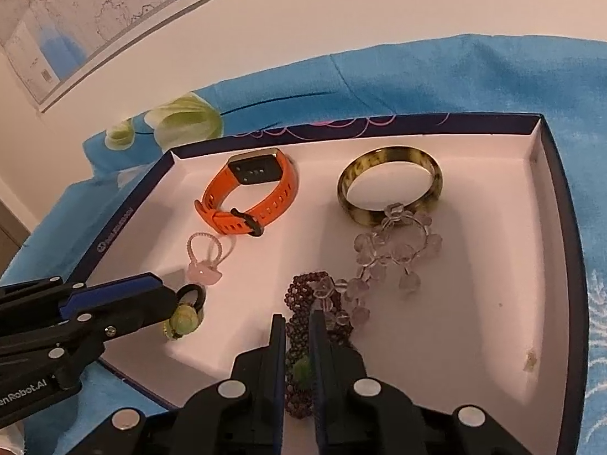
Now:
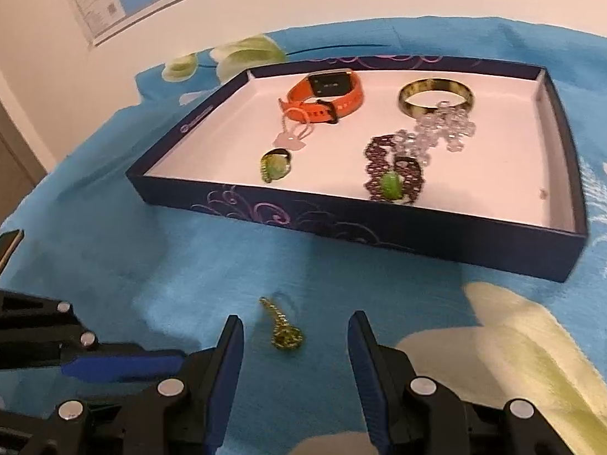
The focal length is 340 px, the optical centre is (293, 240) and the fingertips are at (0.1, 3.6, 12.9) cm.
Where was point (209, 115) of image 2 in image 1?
[128, 222]
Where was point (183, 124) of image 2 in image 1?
[101, 240]
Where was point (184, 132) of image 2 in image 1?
[102, 251]
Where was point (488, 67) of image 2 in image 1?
[460, 123]
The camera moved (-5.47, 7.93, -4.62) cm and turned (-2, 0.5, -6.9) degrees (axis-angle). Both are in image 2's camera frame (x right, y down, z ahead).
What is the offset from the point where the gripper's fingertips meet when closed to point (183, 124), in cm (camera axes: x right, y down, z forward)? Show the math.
Same point in image 1: (101, 240)
Lens distortion: too large to triangulate
Depth ≈ 28.5 cm
Right of the camera ≈ -10.0 cm
Down from the camera ≈ -10.6 cm
Offset = (right, down, depth) - fingertips = (-10.0, -10.6, 28.5) - (0.1, 3.6, 12.9) = (-10.1, -14.2, 15.6) cm
Is that point where the fingertips would close? no
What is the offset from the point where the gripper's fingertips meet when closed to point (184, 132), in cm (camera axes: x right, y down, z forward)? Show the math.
Same point in image 1: (102, 251)
Lens distortion: too large to triangulate
Depth ≈ 28.7 cm
Right of the camera ≈ -9.9 cm
Down from the camera ≈ -9.9 cm
Offset = (right, down, depth) - fingertips = (-9.9, -9.9, 28.7) - (0.1, 3.6, 12.9) = (-10.0, -13.5, 15.8) cm
Is that point where the fingertips would close? no
